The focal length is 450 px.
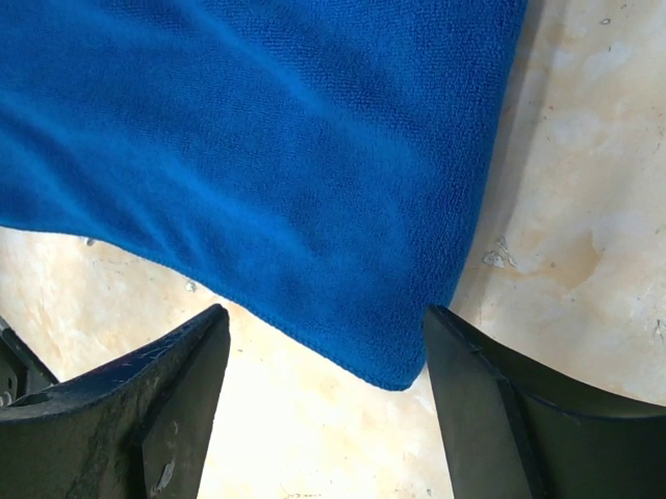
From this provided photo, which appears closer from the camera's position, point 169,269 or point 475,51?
point 475,51

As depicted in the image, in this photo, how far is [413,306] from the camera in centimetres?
17.6

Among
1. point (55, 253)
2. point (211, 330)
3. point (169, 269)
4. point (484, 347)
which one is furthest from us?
point (55, 253)

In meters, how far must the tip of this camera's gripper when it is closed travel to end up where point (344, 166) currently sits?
0.064

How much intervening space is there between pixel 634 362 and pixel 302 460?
165mm

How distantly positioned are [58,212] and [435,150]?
21.8cm

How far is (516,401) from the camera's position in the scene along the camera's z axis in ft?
0.251

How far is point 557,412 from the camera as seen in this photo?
0.206ft

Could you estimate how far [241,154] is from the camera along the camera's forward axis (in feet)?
0.669

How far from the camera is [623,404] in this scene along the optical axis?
69 millimetres

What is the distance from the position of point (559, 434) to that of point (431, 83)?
0.414 ft

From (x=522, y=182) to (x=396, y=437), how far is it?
4.88 inches

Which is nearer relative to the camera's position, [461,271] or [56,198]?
[461,271]

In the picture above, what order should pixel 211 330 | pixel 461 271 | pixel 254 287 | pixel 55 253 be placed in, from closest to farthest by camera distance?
pixel 211 330 → pixel 461 271 → pixel 254 287 → pixel 55 253

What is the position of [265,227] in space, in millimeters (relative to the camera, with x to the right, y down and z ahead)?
(-30, -10, 204)

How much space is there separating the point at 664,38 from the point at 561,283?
80 mm

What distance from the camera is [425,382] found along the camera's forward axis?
0.191m

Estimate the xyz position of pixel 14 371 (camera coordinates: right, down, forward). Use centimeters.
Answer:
(-27.3, 10.5, 38.5)

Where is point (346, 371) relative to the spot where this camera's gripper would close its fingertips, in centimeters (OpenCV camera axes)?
(0.8, 3.6, 6.4)

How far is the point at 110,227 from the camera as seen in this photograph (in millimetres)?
258

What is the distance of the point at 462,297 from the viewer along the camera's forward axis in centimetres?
17.5

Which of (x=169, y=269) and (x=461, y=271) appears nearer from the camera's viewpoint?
(x=461, y=271)

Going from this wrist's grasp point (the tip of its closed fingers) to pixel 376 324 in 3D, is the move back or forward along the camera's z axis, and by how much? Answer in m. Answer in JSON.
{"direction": "forward", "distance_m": 0.036}

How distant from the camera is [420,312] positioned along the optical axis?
175 millimetres

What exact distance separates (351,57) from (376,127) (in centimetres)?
2.8

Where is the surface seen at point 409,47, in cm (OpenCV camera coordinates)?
(2.7, -7.1, 15.7)

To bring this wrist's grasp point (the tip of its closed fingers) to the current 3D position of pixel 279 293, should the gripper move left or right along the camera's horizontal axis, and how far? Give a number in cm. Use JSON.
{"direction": "left", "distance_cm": 2.3}
